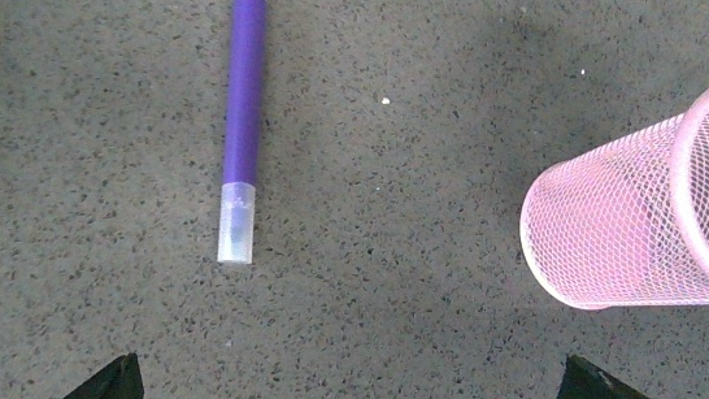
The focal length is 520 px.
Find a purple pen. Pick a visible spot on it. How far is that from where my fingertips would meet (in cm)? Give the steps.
Where the fingertips would meet: at (343, 377), depth: about 10.2 cm
Purple pen: at (251, 5), depth: about 23.5 cm
Forward = object depth - fingertip depth = 23.5 - 10.2 = 13.3 cm
Right of the fingertips: about -3.0 cm
Down from the fingertips: about -14.1 cm
Distance = sqrt(forward^2 + right^2 + down^2) = sqrt(13.3^2 + (-3.0)^2 + (-14.1)^2) = 19.6 cm
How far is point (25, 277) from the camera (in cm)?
21.5
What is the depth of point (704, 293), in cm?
18.4
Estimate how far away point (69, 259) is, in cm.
21.9
